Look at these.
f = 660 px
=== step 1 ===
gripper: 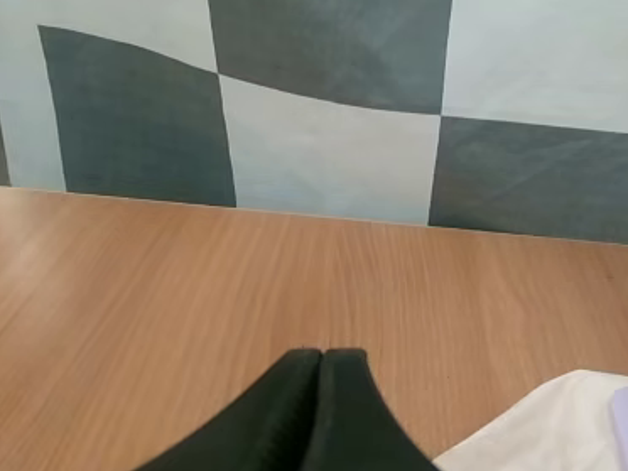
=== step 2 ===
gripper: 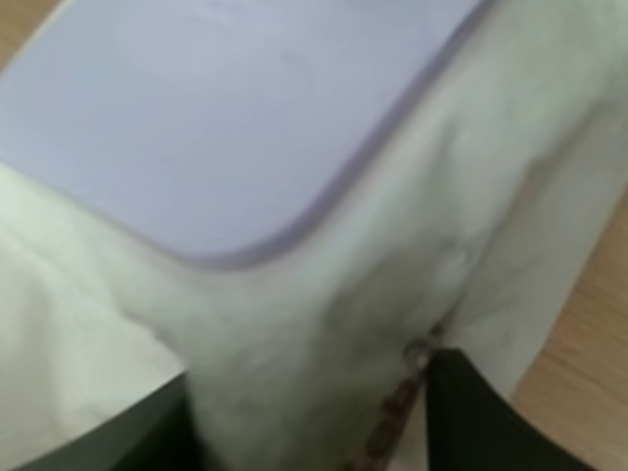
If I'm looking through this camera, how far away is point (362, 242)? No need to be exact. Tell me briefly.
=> About 0.10 metres from the camera.
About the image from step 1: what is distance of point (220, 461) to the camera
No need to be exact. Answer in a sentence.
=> Its depth is about 0.08 metres.
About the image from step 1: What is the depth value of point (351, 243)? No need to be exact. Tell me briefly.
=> Looks like 0.44 metres.
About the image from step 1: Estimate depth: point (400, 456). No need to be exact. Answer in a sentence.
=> Its depth is about 0.08 metres.
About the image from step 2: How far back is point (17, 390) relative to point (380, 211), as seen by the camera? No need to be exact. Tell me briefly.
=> About 0.04 metres.
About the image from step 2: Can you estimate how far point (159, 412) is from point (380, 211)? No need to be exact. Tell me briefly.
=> Around 0.04 metres, point to point.
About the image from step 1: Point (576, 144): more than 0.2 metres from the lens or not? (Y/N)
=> Y.
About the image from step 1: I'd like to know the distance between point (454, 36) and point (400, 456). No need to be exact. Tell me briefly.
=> Looks like 0.38 metres.
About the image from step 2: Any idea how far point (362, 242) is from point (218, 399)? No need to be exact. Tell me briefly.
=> Just about 0.03 metres.
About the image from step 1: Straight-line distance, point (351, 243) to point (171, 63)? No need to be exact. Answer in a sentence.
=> It's about 0.17 metres.
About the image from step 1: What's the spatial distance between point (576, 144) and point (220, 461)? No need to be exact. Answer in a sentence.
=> It's about 0.41 metres.
